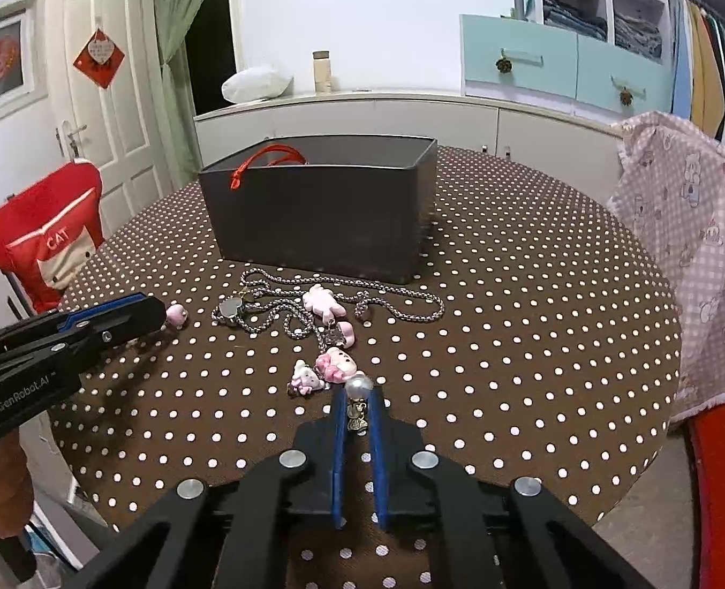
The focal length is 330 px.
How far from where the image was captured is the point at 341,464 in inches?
3.02

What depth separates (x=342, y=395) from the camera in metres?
0.111

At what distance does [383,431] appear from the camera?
90 millimetres

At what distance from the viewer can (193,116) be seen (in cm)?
204.5

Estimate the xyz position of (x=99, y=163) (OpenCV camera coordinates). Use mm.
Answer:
(-1442, -759, 1291)

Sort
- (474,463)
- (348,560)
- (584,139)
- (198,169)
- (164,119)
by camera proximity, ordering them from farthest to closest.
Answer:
1. (198,169)
2. (164,119)
3. (584,139)
4. (474,463)
5. (348,560)

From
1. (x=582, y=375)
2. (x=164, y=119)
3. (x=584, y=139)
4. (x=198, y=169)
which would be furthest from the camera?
(x=198, y=169)

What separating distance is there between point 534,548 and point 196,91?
2762 millimetres

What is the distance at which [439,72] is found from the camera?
1130 mm

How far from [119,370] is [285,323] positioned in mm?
101

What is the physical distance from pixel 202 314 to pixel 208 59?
2478 millimetres

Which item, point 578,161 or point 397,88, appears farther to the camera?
point 397,88

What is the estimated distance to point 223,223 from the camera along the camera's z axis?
20.5 centimetres

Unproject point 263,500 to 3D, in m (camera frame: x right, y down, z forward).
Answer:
(-0.021, 0.044, 0.059)

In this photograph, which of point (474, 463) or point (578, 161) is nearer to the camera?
point (474, 463)

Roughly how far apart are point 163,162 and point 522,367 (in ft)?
7.970

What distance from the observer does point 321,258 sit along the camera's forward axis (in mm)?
197

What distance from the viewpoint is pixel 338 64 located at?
123.3 centimetres

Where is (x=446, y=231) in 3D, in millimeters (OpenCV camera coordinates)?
(63, -48, 241)

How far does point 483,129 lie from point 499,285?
857 mm

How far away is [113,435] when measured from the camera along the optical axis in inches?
4.34

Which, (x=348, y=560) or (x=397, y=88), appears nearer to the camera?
(x=348, y=560)

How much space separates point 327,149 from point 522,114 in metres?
0.819
